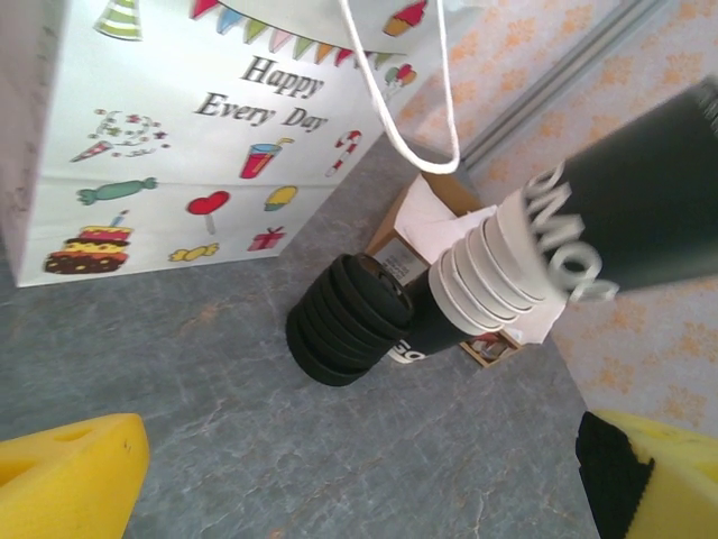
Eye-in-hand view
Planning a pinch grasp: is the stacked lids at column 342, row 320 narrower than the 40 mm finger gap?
Nope.

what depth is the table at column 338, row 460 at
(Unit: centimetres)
35.4

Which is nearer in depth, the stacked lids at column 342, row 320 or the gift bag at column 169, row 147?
gift bag

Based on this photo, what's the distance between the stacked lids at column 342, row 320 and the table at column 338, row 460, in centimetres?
11.5

